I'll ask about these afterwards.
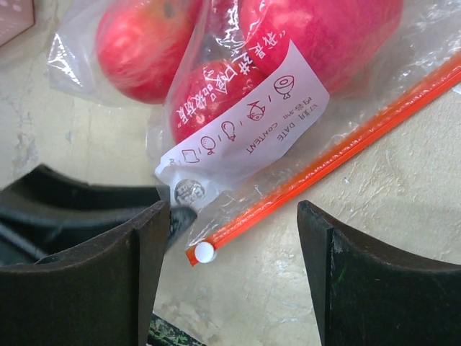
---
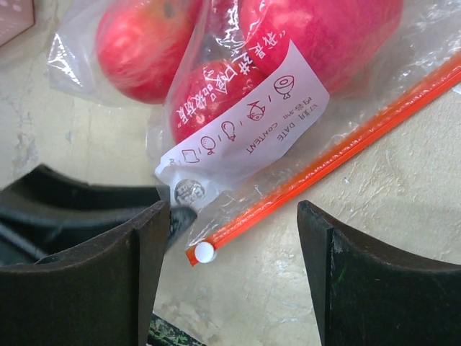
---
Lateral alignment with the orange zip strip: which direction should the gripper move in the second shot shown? right
